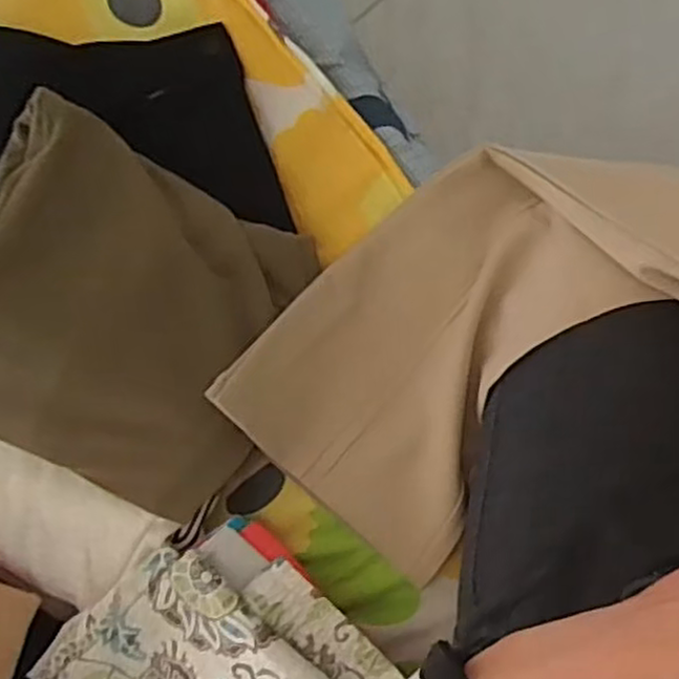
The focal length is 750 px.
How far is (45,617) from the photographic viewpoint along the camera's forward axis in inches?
26.34

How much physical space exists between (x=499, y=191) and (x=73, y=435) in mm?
379

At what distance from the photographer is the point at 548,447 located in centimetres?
50.7

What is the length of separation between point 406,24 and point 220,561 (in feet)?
2.953

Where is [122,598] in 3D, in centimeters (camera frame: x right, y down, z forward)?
(-17.8, 21.9, 63.5)

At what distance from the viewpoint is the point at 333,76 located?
2.146 feet

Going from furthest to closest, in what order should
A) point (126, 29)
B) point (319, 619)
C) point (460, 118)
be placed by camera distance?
1. point (460, 118)
2. point (126, 29)
3. point (319, 619)

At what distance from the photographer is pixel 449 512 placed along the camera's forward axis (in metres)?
0.604

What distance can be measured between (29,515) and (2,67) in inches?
14.23

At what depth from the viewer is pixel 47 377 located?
0.589 m

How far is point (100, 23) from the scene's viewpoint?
698 millimetres

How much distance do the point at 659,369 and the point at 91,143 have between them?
1.445 feet

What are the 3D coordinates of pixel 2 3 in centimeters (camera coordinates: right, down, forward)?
(-26.9, -26.8, 71.7)

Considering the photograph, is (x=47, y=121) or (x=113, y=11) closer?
(x=47, y=121)

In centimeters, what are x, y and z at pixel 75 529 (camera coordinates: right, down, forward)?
(-21.7, 16.3, 65.1)

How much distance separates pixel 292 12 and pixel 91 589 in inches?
20.08

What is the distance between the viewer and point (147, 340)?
1.960 ft

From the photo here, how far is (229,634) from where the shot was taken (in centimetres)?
58.3

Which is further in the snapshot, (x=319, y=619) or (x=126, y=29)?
(x=126, y=29)

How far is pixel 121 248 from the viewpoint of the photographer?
59.7cm

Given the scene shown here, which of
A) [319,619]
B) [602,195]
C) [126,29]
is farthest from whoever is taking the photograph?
[126,29]

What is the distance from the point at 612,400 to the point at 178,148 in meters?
0.400
